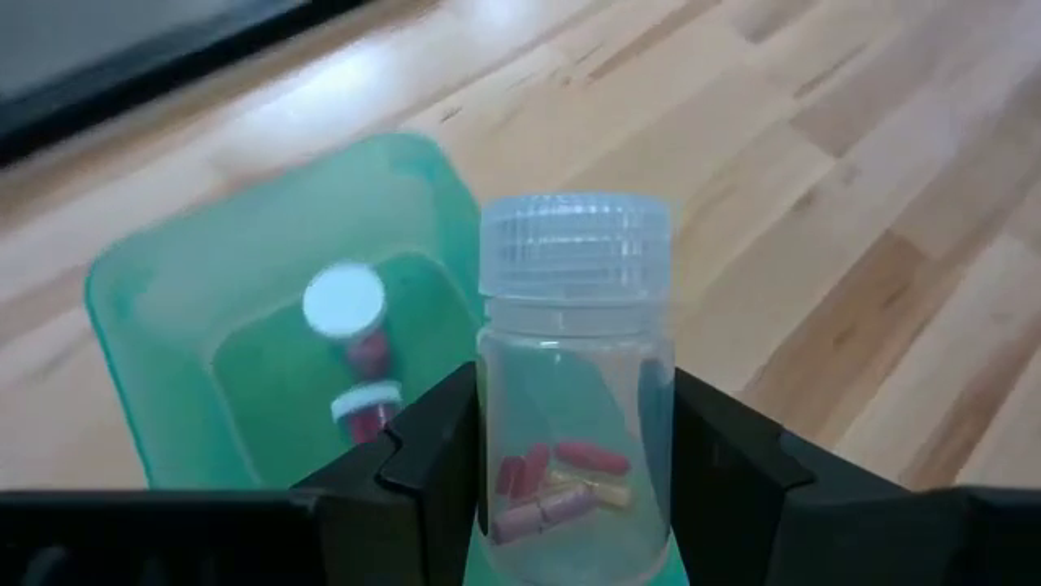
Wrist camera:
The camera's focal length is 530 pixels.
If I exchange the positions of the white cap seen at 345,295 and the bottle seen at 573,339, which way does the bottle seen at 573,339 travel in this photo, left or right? Left
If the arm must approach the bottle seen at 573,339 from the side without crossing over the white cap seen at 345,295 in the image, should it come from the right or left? Right
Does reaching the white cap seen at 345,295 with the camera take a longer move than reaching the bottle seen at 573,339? Yes
